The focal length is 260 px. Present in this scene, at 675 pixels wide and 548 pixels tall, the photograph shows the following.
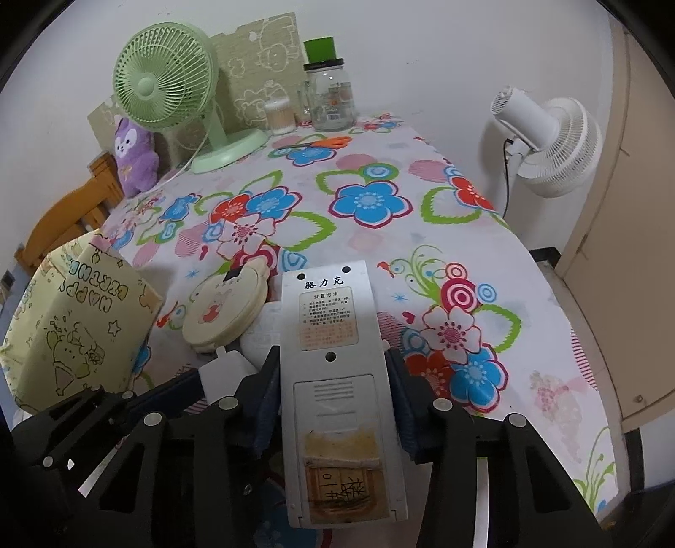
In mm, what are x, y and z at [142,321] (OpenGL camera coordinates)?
(-164, -28, -176)

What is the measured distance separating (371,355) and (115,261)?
198 millimetres

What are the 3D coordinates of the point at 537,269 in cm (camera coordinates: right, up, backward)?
(16.4, 1.5, -16.4)

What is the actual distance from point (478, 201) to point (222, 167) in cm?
41.5

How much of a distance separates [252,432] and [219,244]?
21.8cm

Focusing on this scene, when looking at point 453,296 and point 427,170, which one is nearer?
point 453,296

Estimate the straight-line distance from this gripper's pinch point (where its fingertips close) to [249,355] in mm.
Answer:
54

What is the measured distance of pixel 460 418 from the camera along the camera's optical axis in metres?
0.067

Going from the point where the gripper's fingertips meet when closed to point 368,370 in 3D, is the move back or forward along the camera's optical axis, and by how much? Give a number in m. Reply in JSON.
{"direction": "back", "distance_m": 0.033}

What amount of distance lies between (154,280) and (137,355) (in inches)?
3.77

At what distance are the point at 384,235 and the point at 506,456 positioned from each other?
18.6cm

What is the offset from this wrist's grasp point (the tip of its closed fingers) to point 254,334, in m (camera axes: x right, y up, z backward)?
(-0.049, 0.009, -0.020)

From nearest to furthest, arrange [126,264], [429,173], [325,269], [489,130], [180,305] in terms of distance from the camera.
[325,269]
[126,264]
[180,305]
[429,173]
[489,130]

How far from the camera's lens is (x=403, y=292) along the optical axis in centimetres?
17.4

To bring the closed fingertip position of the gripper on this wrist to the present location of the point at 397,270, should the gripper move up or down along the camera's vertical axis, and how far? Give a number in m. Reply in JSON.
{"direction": "up", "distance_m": 0.050}

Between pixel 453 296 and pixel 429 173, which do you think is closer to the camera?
pixel 453 296

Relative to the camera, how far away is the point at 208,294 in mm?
186

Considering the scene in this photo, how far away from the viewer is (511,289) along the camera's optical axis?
159 millimetres

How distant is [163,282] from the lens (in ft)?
0.745

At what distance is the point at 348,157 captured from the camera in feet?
1.058

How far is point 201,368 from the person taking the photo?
0.395 ft

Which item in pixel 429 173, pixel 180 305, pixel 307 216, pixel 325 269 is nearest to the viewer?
pixel 325 269

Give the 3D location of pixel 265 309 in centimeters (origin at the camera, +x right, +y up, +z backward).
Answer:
(-4.4, -1.3, -15.9)

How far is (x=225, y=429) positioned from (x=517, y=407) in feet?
0.479

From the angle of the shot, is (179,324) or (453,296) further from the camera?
(179,324)

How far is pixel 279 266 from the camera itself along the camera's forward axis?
0.681 feet

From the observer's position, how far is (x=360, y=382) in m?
0.094
